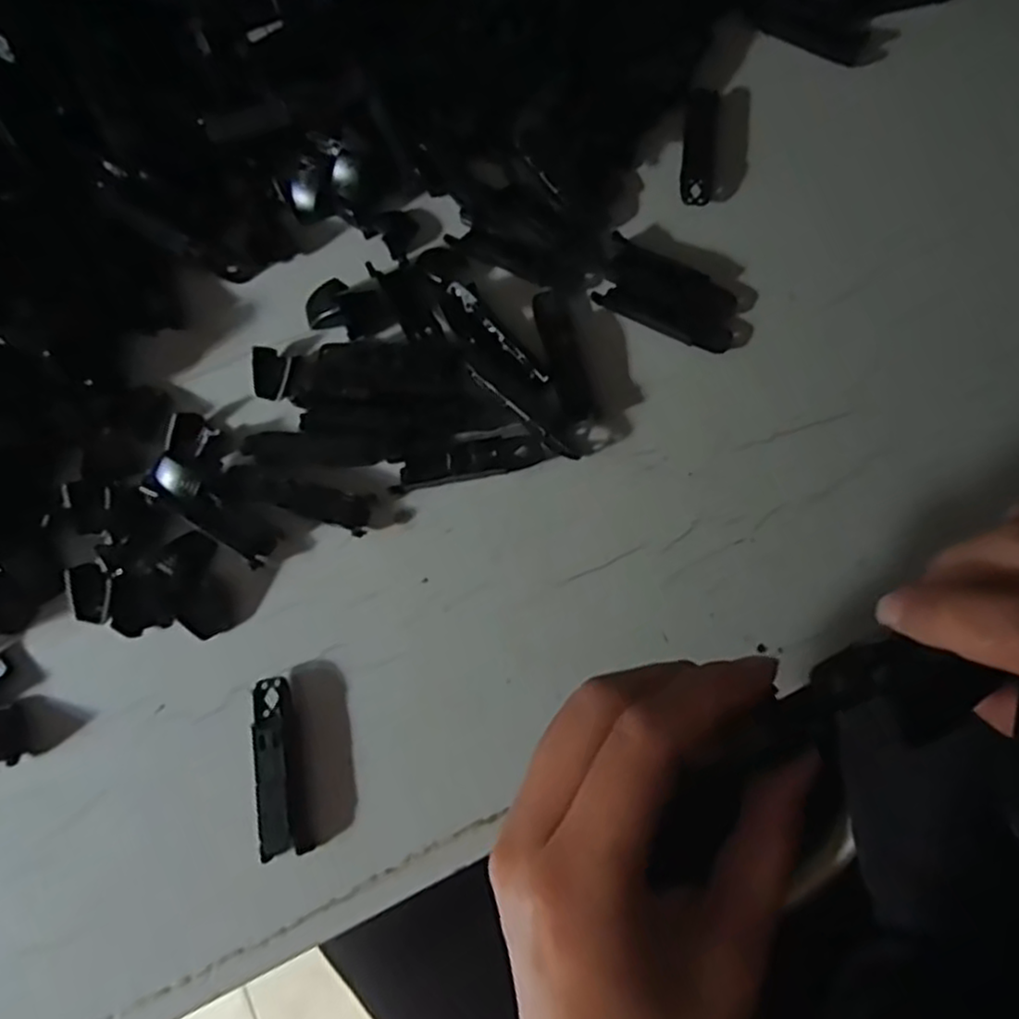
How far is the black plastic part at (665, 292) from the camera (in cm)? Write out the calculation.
Endpoints: (604, 268), (734, 329)
True span ≈ 6.6 cm
Apparent span = sqrt((734 - 604)^2 + (329 - 268)^2) = 144 px
Focal length ≈ 720 px
Depth = focal length * true span / apparent span = 720 * 6.6 / 144 = 33.0 cm
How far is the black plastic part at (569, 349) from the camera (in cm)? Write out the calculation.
Endpoints: (545, 290), (581, 423)
True span ≈ 6.2 cm
Apparent span = sqrt((581 - 545)^2 + (423 - 290)^2) = 138 px
Depth = focal length * true span / apparent span = 720 * 6.2 / 138 = 32.3 cm
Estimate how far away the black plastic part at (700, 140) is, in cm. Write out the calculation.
Endpoints: (704, 88), (695, 206)
True span ≈ 5.8 cm
Apparent span = sqrt((704 - 695)^2 + (206 - 88)^2) = 118 px
Depth = focal length * true span / apparent span = 720 * 5.8 / 118 = 35.4 cm
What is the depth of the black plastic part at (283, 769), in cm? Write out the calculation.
Endpoints: (264, 678), (287, 852)
True span ≈ 6.7 cm
Apparent span = sqrt((287 - 264)^2 + (852 - 678)^2) = 176 px
Depth = focal length * true span / apparent span = 720 * 6.7 / 176 = 27.4 cm
